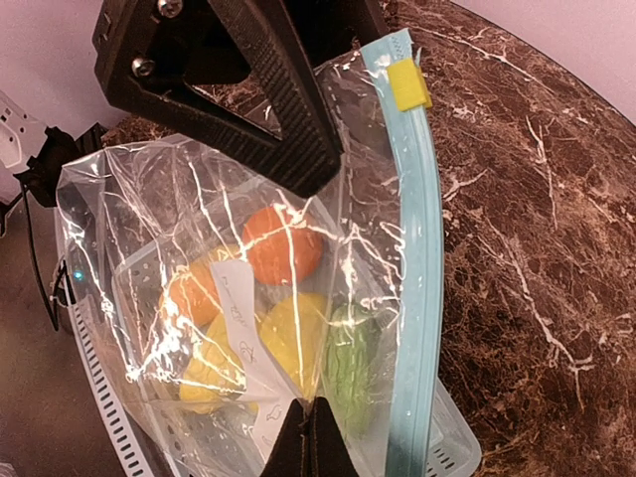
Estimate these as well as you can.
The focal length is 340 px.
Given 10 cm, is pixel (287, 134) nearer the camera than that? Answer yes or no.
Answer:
yes
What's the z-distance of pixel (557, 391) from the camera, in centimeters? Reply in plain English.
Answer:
From the lens, pixel (557, 391) is about 24 cm away.
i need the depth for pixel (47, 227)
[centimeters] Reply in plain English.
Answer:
The camera sees pixel (47, 227) at a depth of 47 cm.
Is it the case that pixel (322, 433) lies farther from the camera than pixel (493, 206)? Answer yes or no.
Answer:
no
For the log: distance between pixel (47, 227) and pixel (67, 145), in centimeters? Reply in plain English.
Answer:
Pixel (47, 227) and pixel (67, 145) sit about 21 cm from each other.
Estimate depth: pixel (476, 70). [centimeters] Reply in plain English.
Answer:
The camera depth at pixel (476, 70) is 43 cm.
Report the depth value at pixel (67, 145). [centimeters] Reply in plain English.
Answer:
Measured from the camera, pixel (67, 145) is 35 cm away.
